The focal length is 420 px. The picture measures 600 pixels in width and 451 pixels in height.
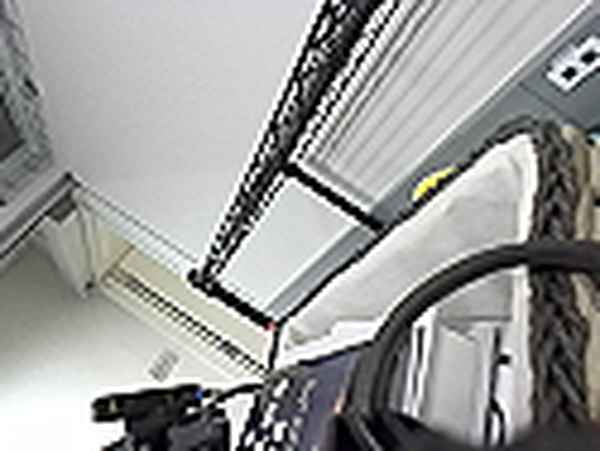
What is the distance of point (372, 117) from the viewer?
765 mm

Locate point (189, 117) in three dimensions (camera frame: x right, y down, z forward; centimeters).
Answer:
(-26.7, -26.2, 101.6)

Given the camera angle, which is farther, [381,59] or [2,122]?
[2,122]

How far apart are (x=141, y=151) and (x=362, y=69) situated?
0.774 meters

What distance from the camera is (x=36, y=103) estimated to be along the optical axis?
4.291 ft

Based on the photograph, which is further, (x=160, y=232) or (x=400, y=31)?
(x=160, y=232)

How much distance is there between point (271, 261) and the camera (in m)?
1.321

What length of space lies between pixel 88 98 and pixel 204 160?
0.375 meters

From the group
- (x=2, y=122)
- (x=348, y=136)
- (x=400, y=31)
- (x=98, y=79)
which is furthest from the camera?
(x=2, y=122)

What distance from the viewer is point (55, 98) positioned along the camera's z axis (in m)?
1.239

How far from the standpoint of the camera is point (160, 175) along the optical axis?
127.7cm

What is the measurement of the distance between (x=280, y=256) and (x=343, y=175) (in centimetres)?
44.3

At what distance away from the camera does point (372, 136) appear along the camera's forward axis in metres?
0.796

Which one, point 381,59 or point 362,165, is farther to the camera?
point 362,165

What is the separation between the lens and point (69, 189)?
1606mm

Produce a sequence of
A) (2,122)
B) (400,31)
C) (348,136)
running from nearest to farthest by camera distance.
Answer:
(400,31)
(348,136)
(2,122)

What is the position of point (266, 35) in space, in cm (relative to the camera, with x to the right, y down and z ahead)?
(-6.0, -33.9, 75.0)

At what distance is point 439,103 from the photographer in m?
0.677

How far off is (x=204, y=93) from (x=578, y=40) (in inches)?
27.52

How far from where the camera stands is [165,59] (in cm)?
91.0

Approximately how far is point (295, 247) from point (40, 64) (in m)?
0.861

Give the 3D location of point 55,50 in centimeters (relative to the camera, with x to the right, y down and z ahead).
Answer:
(-62.5, -44.7, 106.8)

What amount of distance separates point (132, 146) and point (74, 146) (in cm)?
31.2
